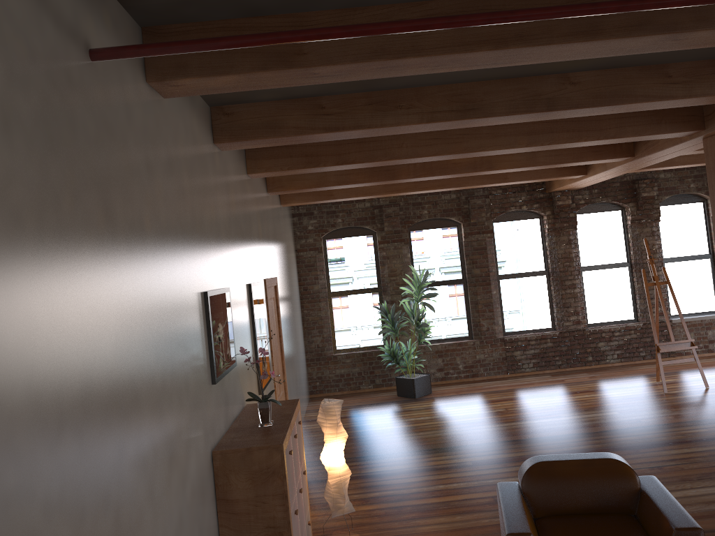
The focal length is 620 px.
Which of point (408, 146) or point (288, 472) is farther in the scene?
point (408, 146)

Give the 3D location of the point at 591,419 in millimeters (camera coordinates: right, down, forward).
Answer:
(2864, 2206, 7563)

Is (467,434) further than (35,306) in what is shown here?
Yes

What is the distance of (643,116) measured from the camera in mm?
5932

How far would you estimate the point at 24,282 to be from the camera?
5.42ft

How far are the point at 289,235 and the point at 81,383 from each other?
7.82 metres

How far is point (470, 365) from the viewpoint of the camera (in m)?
10.6

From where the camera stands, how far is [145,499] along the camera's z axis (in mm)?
2383

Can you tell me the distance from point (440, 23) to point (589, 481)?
3167 millimetres

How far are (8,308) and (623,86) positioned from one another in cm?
421

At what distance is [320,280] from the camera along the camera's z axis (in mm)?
10669

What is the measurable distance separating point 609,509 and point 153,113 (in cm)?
363

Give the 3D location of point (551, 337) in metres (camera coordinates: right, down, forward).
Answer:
(3.34, 1.69, 10.66)

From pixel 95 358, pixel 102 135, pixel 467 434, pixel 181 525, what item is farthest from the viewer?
pixel 467 434

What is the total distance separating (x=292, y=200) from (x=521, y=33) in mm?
6084

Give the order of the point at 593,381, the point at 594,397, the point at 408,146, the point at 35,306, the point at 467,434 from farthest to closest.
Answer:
1. the point at 593,381
2. the point at 594,397
3. the point at 467,434
4. the point at 408,146
5. the point at 35,306

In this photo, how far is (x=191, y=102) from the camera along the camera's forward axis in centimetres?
384

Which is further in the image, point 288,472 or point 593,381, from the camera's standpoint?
point 593,381

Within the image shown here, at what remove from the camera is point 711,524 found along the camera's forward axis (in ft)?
15.0

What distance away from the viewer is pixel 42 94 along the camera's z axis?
187cm

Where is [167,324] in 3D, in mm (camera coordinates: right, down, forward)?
(-887, 397, 2894)

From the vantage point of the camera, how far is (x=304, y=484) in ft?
14.5

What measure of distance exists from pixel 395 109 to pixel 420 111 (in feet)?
0.59
